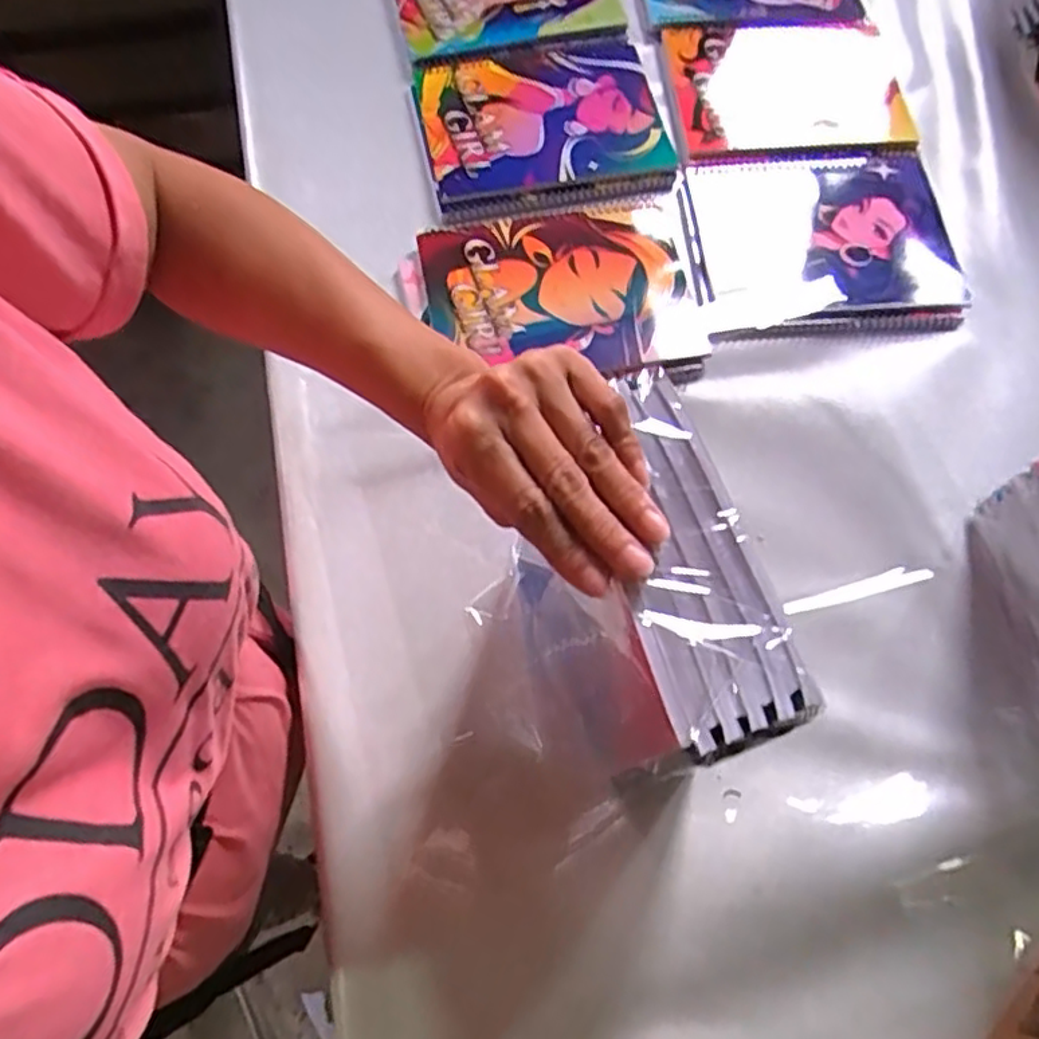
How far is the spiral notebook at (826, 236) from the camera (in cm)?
60.2
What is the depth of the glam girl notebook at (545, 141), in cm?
63.8
